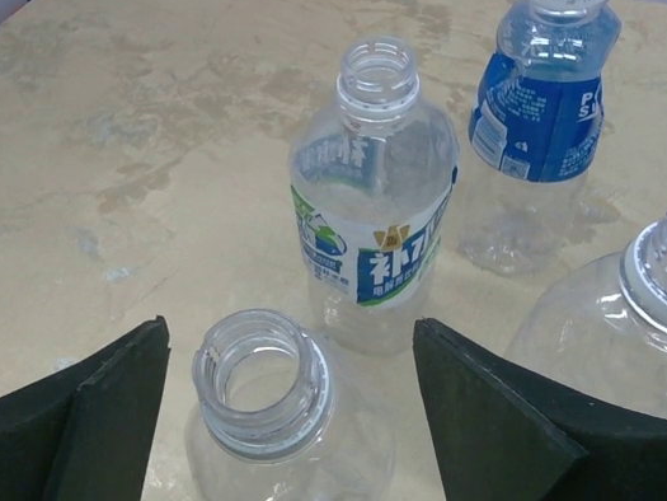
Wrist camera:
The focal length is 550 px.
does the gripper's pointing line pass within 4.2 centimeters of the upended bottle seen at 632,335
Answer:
no
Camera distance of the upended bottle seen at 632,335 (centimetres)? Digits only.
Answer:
15.1
